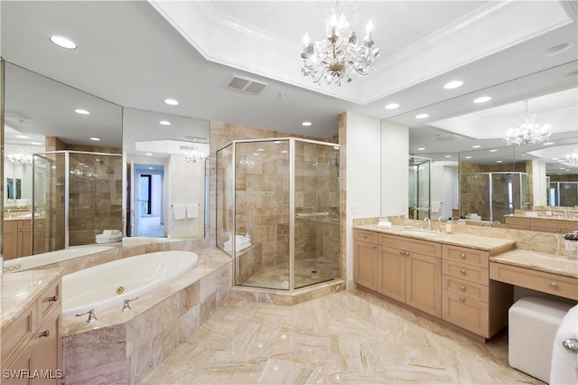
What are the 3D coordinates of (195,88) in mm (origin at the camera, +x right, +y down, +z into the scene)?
(-984, -1098, 2477)

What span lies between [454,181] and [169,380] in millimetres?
3462

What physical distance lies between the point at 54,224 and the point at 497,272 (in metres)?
4.13

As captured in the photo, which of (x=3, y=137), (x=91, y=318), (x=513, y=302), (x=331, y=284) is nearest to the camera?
(x=91, y=318)

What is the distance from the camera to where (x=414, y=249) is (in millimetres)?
2611

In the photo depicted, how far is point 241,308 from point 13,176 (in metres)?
2.42

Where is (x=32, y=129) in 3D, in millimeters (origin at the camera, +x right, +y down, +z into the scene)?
(-2315, -567, 2127)

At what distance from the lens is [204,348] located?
2.04 metres

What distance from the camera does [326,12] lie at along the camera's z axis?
6.15 feet

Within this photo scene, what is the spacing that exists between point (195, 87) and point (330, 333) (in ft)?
9.28

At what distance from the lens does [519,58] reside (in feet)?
6.20

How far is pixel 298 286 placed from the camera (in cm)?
306

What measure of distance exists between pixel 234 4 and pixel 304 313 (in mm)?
2996

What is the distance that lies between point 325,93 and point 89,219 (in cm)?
304

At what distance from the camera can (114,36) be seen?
1638 millimetres

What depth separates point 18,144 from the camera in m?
1.99

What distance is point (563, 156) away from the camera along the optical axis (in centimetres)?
215

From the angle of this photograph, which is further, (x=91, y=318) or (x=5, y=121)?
(x=5, y=121)

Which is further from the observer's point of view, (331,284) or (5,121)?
(331,284)

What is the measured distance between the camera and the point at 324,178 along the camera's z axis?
11.9ft

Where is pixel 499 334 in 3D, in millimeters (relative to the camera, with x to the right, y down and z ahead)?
(1984, 1338, 2213)

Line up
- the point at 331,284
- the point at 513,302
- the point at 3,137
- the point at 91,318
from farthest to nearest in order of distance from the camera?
the point at 331,284
the point at 513,302
the point at 3,137
the point at 91,318
